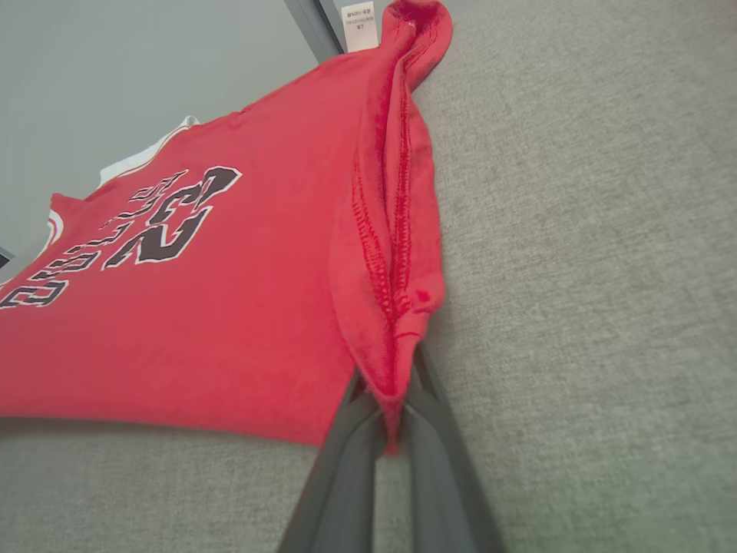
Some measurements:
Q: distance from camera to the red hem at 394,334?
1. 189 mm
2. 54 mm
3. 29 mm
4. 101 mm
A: 4
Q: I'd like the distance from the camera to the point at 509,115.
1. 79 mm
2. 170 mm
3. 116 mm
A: 2
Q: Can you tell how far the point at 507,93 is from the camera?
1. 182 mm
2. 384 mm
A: 1
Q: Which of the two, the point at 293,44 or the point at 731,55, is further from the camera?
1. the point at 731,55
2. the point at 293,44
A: 2
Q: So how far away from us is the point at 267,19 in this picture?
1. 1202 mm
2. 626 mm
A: 2
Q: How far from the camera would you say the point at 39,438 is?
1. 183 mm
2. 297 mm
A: 1
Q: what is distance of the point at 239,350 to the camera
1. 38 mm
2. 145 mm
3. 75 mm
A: 2
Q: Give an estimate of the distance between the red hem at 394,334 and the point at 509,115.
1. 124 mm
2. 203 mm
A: 1
